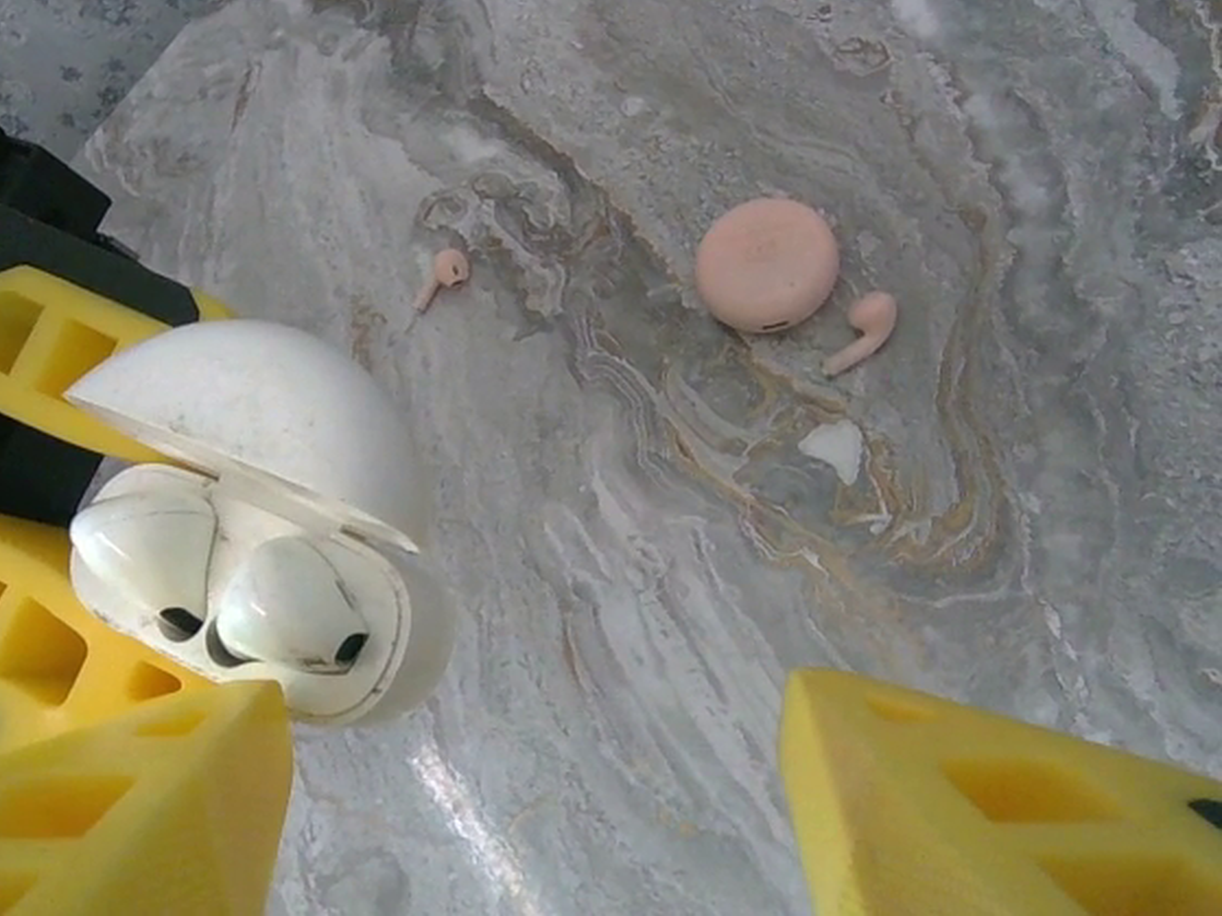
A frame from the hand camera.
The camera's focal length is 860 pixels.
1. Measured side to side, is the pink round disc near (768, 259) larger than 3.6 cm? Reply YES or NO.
YES
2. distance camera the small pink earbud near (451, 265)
37.1 cm
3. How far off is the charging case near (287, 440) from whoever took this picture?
8.5 cm
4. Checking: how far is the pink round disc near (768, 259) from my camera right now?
29.2 cm
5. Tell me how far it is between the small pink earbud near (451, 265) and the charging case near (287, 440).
29.3 cm
